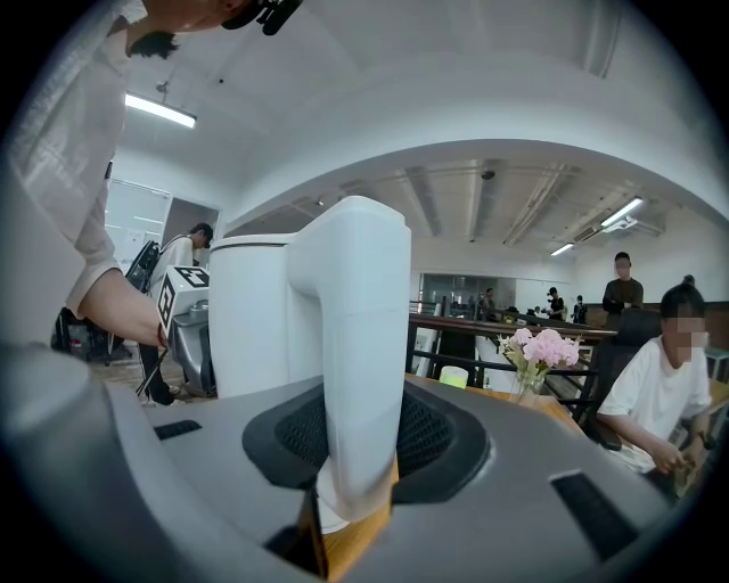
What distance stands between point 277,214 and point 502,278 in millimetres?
6993

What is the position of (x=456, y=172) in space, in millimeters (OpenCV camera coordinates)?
(1558, -2035, 2439)

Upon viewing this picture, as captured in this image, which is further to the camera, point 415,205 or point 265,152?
point 415,205

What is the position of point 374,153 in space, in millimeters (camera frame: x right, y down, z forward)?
(66, -1123, 1192)

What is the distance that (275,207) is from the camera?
207.6 cm

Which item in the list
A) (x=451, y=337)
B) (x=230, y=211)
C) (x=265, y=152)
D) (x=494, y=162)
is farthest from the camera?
(x=451, y=337)

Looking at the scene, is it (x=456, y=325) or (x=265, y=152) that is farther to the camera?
(x=265, y=152)

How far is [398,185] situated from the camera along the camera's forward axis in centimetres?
334.0

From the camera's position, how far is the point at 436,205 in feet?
12.87

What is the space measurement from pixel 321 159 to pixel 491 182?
325.5 centimetres

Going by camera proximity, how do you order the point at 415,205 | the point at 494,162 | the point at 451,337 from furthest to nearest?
the point at 451,337, the point at 415,205, the point at 494,162

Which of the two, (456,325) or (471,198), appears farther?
(471,198)

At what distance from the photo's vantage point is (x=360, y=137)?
128.9 centimetres

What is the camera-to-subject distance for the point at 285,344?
10.5 cm

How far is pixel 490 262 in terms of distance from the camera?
4.75 m

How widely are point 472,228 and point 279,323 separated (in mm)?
5723

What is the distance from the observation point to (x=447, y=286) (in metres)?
5.45

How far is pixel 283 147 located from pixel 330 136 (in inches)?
42.63

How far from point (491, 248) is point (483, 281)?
3.609 ft

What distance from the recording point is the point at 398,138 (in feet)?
3.62

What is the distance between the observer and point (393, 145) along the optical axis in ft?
3.66

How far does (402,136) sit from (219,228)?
3256 millimetres

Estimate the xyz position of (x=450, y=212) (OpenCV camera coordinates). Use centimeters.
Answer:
(225.7, -207.8, 411.0)
